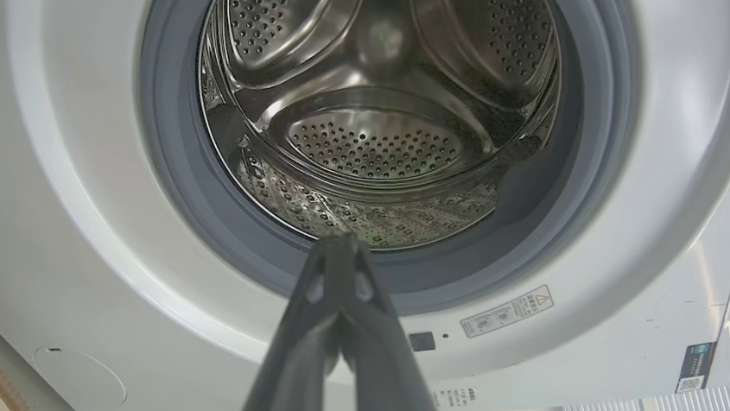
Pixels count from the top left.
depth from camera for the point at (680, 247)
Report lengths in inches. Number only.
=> 12.6
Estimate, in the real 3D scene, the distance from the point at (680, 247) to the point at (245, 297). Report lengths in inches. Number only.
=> 14.3
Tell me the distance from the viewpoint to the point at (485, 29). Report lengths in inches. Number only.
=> 24.4
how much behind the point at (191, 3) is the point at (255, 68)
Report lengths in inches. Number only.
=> 16.0
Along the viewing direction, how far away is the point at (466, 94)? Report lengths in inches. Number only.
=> 26.7
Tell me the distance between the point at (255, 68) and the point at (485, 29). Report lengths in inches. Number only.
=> 13.8
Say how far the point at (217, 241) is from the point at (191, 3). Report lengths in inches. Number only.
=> 7.4
